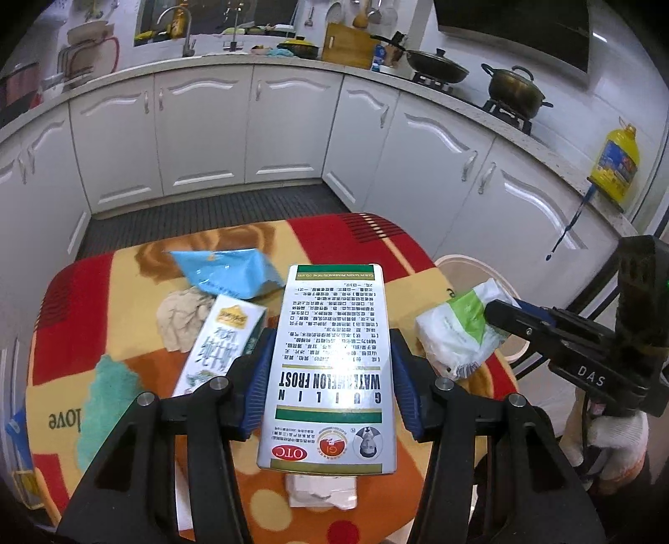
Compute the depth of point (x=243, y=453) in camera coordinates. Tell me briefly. Depth: 0.161 meters.
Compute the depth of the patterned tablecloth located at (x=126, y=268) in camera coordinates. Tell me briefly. Depth: 0.252 meters.
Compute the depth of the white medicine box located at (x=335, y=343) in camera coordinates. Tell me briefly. Depth: 0.106 meters.
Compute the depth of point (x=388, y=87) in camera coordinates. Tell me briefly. Depth: 0.828 meters.
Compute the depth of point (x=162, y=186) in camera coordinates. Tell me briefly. Depth: 1.069 meters.
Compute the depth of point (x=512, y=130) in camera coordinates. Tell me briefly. Depth: 0.468 meters.
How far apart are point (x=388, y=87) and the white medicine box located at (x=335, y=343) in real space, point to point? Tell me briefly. 1.093 meters or so.
